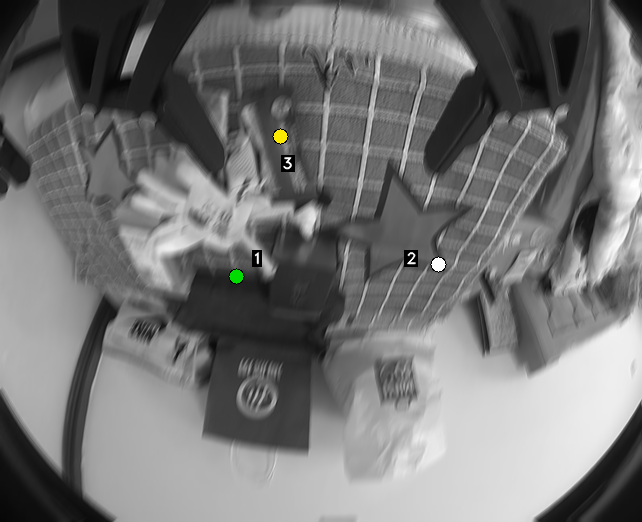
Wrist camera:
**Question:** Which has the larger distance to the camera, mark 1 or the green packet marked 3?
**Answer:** mark 1

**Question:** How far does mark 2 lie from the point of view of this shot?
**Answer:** 0.349 m

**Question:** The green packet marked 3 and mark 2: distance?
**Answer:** 0.288 m

